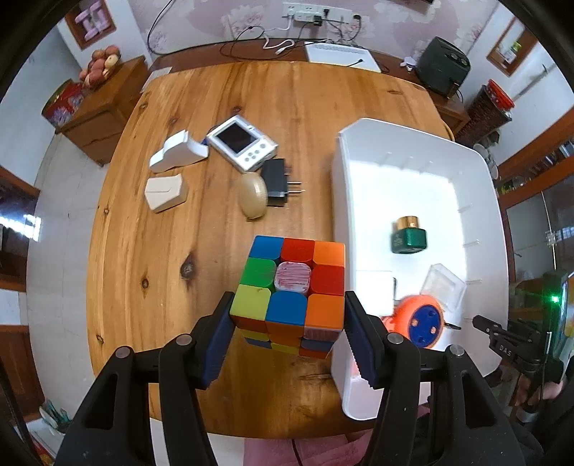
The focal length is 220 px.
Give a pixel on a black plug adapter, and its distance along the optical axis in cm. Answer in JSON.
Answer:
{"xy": [275, 181], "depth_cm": 25.7}

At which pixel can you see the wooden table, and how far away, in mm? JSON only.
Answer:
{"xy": [200, 107], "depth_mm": 312}

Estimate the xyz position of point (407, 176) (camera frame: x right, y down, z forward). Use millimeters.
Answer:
(184, -97, 293)

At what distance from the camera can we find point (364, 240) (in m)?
0.27

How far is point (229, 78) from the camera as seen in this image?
0.33 meters

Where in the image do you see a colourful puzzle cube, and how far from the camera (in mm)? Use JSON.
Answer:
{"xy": [292, 283], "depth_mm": 107}

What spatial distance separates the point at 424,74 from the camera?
72.2 cm

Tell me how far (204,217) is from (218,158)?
9.0cm

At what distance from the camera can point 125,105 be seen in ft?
2.12

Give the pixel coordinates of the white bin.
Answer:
(338, 179)

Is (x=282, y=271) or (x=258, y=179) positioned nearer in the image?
(x=282, y=271)

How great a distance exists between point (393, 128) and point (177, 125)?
12.96 inches

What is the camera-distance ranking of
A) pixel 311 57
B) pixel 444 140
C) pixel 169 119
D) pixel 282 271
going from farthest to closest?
1. pixel 311 57
2. pixel 169 119
3. pixel 444 140
4. pixel 282 271

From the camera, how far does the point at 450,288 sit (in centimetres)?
25.5

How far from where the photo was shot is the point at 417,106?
1.111ft

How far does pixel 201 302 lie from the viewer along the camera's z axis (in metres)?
0.24

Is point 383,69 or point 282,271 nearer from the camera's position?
point 282,271

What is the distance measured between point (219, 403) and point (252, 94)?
476 millimetres

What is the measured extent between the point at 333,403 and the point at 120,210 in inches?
16.07

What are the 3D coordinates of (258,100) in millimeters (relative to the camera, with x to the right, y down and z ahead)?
(-50, -235, 317)

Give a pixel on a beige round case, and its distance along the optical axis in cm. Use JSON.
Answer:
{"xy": [253, 195], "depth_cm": 23.1}

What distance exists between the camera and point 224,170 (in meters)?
0.28
